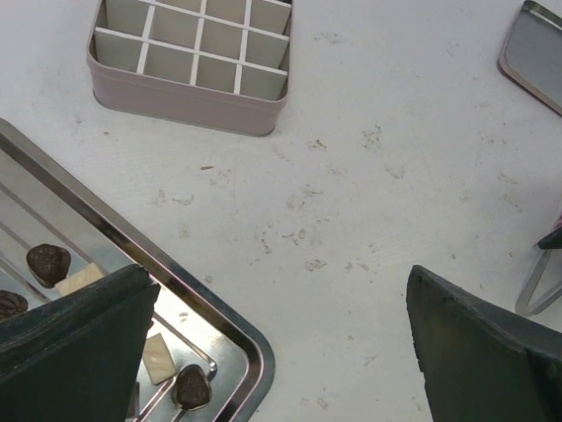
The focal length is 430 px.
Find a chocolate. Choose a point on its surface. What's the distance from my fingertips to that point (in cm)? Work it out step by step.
Where the fingertips would meet: pixel (275, 272), depth ≈ 14.9 cm
Chocolate: pixel (49, 258), depth ≈ 33.1 cm
Ahead = object depth − fingertip depth = 33.1 − 14.9 = 18.2 cm
Right of the fingertips ≈ -18.2 cm
Down from the fingertips ≈ 1.0 cm
Total distance = √(ahead² + right² + down²) = √(18.2² + (-18.2)² + 1.0²) = 25.8 cm
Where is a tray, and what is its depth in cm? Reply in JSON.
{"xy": [555, 60], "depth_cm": 63.4}
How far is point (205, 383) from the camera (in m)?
0.334
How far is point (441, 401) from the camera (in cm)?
11.3
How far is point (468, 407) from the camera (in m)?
0.095
